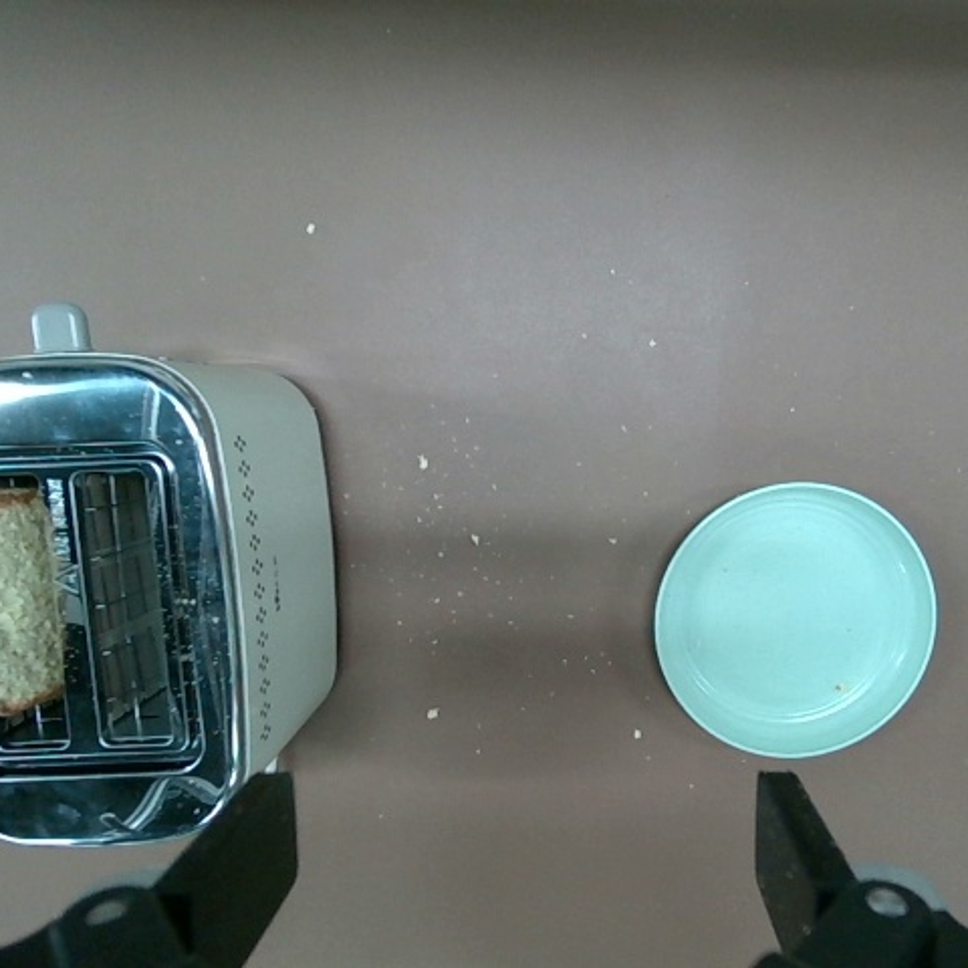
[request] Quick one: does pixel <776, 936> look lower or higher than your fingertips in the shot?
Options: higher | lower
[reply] lower
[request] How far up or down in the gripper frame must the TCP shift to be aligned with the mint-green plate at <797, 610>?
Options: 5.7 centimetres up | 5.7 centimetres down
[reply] 5.7 centimetres down
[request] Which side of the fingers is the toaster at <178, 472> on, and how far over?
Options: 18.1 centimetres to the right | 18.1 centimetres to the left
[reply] 18.1 centimetres to the left
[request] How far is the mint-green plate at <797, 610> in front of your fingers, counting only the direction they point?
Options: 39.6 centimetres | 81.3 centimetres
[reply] 39.6 centimetres
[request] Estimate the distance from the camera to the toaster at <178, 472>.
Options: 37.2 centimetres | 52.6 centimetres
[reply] 37.2 centimetres
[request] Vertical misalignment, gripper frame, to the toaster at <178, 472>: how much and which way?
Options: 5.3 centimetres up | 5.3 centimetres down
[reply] 5.3 centimetres up
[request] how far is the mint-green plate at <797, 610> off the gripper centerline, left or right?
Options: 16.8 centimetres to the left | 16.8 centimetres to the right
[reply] 16.8 centimetres to the right
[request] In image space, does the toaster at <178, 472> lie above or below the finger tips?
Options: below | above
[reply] above
